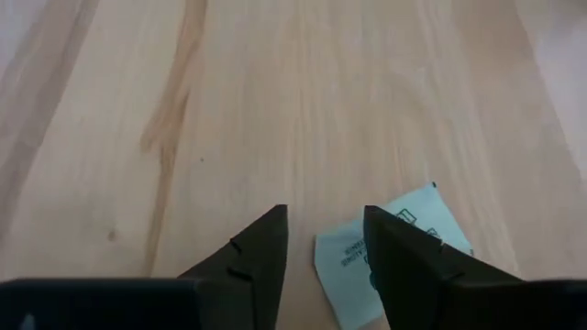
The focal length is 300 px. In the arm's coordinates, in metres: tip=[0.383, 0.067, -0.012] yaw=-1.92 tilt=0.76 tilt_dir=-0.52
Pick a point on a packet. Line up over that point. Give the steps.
Packet: at (347, 280)
Where the gripper would land: (322, 215)
Error right in the picture ~ 0.007 m
Error up in the picture ~ -0.022 m
Picture right, in the arm's axes = (cos(yaw), sin(yaw)) = (cos(-1.92), sin(-1.92)) = (-0.342, -0.940)
Picture up, in the arm's axes = (-sin(yaw), cos(yaw)) = (0.940, -0.342)
Move = error right * picture right + error up * picture up = 0.007 * (-0.342, -0.940) + (-0.022) * (0.940, -0.342) = (-0.023, 0.001) m
Target = tip + move = (0.383, 0.067) + (-0.023, 0.001) = (0.360, 0.068) m
Distance to move = sqrt((-0.023)**2 + 0.001**2) = 0.023 m
Lined up already (within 0.02 m)? 0.023 >= 0.02, so no
